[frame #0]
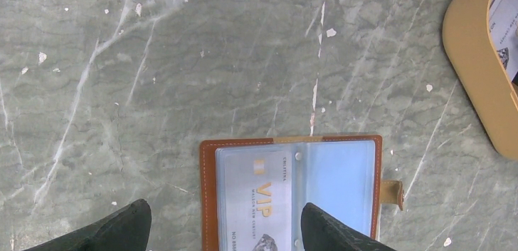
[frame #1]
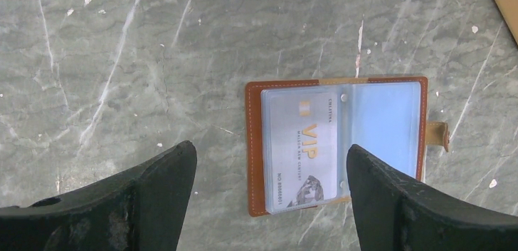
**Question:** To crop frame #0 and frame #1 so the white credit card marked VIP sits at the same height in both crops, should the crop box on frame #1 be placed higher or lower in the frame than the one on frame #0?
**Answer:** higher

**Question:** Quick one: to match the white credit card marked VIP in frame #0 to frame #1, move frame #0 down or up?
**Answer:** up

